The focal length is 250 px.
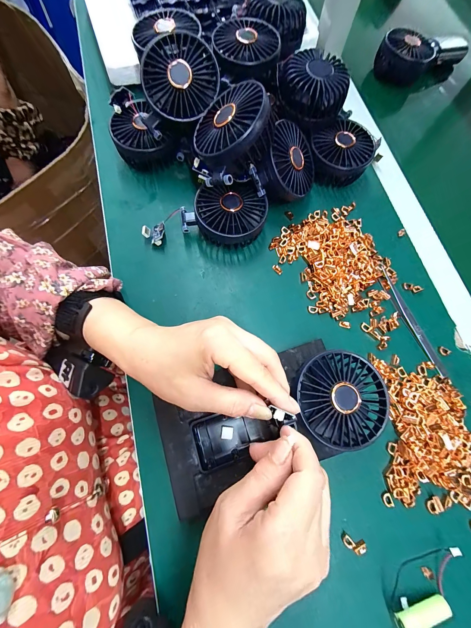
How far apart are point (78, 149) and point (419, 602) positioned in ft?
2.548

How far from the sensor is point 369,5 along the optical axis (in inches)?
50.39

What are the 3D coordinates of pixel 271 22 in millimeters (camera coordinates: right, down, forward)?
(51, -405, 348)

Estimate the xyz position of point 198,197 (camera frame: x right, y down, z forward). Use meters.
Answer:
(-0.044, -0.138, 0.297)

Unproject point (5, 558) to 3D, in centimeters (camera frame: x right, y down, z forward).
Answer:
(-14.4, 15.3, 15.7)

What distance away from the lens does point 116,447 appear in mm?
285

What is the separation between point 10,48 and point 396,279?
4.003ft

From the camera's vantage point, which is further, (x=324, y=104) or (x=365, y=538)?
(x=324, y=104)

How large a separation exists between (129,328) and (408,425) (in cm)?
30.4

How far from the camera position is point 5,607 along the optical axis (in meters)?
0.147

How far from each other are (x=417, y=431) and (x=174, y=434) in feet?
0.836

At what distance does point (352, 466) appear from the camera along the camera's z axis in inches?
10.40

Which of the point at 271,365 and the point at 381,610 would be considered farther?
the point at 381,610

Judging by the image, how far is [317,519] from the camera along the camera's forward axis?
5.94 inches

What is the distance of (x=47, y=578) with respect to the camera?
0.170 meters

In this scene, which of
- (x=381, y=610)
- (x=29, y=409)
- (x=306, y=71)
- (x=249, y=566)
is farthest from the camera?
(x=306, y=71)

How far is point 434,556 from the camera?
0.784 ft

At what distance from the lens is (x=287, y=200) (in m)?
0.334

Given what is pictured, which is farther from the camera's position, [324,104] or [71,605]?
[324,104]

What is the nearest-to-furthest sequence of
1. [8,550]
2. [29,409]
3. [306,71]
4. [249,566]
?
[249,566] → [8,550] → [29,409] → [306,71]

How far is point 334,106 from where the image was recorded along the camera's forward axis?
326mm

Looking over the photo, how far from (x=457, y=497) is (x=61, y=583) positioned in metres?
0.361

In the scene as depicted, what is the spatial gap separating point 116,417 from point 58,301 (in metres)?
0.156
